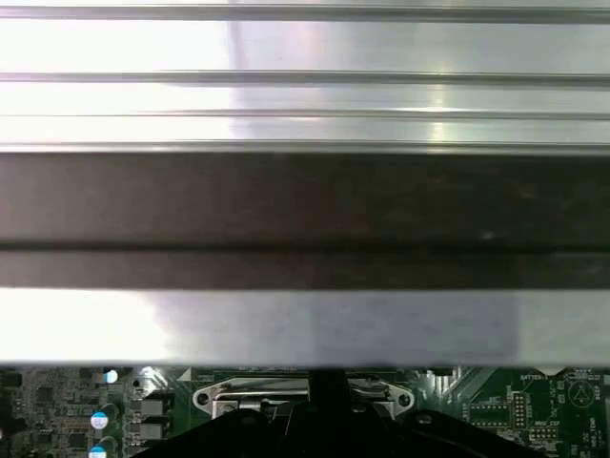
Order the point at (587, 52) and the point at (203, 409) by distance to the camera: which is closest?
The point at (203, 409).
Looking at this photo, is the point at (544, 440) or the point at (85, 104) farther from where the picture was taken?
The point at (85, 104).
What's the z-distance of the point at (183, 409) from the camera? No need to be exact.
18 centimetres.
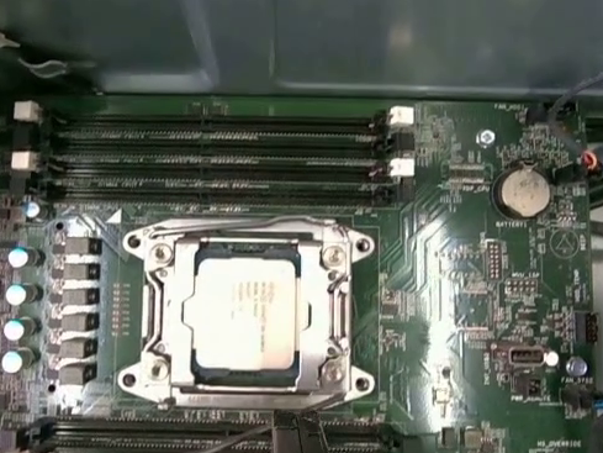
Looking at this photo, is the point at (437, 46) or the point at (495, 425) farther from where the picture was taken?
The point at (495, 425).
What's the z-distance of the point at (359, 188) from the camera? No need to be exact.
20 centimetres.
